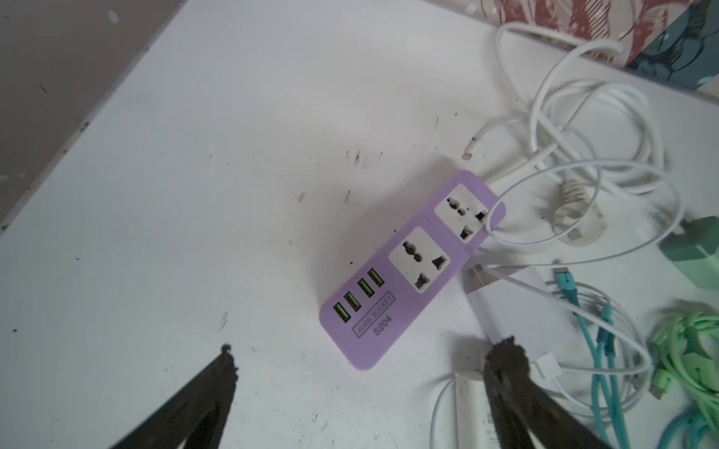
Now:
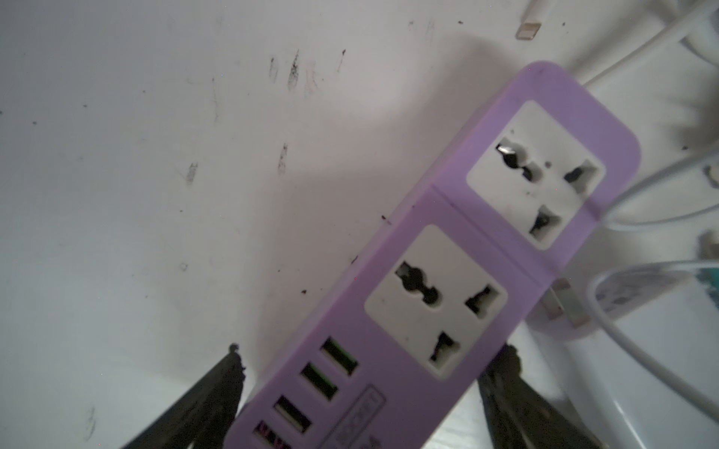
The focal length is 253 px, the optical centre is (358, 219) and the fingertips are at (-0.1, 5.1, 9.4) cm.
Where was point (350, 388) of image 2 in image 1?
[379, 292]
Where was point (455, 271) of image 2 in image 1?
[428, 247]
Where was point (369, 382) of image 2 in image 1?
[388, 290]
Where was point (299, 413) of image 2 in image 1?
[355, 301]
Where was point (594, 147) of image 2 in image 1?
[487, 205]
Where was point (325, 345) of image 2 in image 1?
[369, 272]
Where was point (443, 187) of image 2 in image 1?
[423, 212]
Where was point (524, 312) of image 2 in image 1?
[456, 269]
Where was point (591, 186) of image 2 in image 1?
[485, 220]
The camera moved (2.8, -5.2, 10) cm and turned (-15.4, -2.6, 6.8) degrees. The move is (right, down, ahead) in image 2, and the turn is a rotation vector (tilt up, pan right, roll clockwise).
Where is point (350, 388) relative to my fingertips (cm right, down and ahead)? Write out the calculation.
In image 1: (379, 292)
Lens distortion: small
Corrected for the turn = (379, 292) rotated by (15.4, 2.6, -6.8) degrees = (394, 219)
Disparity in y = 219 - 388 = -169 px
Pixels from centre = 219 - 219 = 0 px
Depth = (focal length * move down - pixels from centre * move ahead) / disparity = (253 * (-5.2) - 0 * 10) / (-169) = (-1315.6 - 0) / (-169) = -1315.6 / (-169) = 7.8 cm
Right of the camera ~ -0.2 cm
Down from the camera ~ 4.9 cm
From the fingertips = (right, down, depth) - fingertips = (-0.2, 4.9, 7.8) - (-0.1, 5.1, 9.4) = (-0.1, -0.2, -1.6) cm
Between the fingers? yes
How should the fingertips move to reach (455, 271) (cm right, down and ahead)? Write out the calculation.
In image 1: (428, 247)
Lens distortion: small
Corrected for the turn = (428, 247) rotated by (15.4, 2.6, -6.8) degrees = (440, 169)
Disparity in y = 169 - 271 = -102 px
Pixels from centre = 169 - 219 = -50 px
Depth = (focal length * move down - pixels from centre * move ahead) / disparity = (253 * (-5.2) - (-50) * 10) / (-102) = (-1315.6 - (-500)) / (-102) = -815.6 / (-102) = 8.0 cm
Right of the camera ~ 3.1 cm
Down from the camera ~ 1.5 cm
From the fingertips = (right, down, depth) - fingertips = (3.1, 1.5, 8.0) - (-0.1, 5.1, 9.4) = (3.2, -3.6, -1.4) cm
Between the fingers? no
